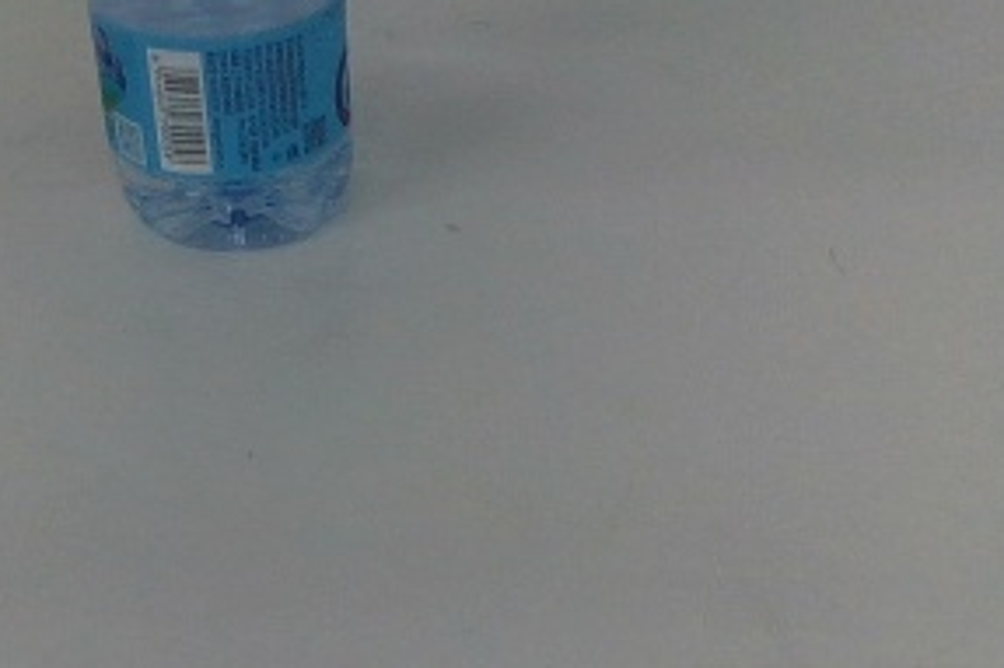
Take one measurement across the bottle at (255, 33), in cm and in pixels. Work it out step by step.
Physical span ≈ 6.3 cm
Edges: (94, 42), (346, 28)
Span in pixels = √((346 − 94)² + (42 − 28)²) = 252 px
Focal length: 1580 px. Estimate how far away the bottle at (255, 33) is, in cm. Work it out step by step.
Distance = focal length × physical span ÷ span in pixels = 1580 × 6.3 ÷ 252 = 39.5 cm
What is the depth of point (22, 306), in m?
0.404
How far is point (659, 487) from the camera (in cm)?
33.6
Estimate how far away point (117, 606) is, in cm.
31.7
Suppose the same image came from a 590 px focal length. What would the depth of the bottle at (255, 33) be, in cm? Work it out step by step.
Distance = focal length × physical span ÷ span in pixels = 590 × 6.3 ÷ 252 = 14.8 cm
